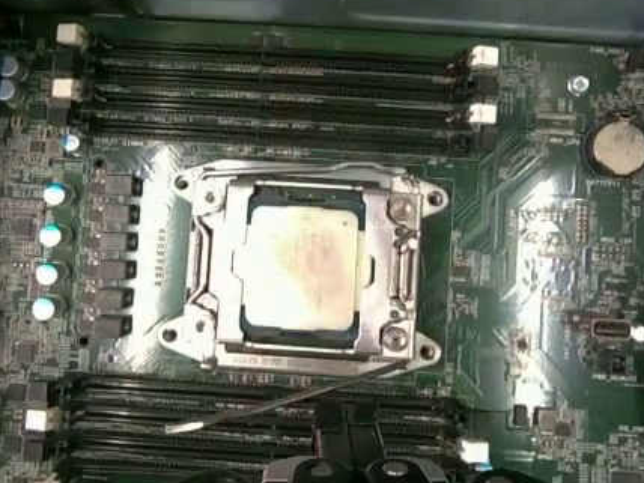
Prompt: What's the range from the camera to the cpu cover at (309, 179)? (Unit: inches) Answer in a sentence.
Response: From the viewpoint of this photo, the cpu cover at (309, 179) is 8.5 in away.

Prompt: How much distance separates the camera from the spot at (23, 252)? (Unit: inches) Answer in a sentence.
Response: From the viewpoint of this photo, the spot at (23, 252) is 8.6 in away.

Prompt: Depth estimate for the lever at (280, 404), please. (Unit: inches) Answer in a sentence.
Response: The distance from the camera to the lever at (280, 404) is 8.6 in.

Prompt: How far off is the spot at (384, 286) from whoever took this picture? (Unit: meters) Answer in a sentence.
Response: Seen from the camera, the spot at (384, 286) lies at a depth of 0.214 m.

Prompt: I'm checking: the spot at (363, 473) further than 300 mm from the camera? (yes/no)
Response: no

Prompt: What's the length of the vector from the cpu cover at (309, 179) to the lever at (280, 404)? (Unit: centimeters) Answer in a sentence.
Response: The lever at (280, 404) lies at a distance from the cpu cover at (309, 179) of about 8.1 cm.

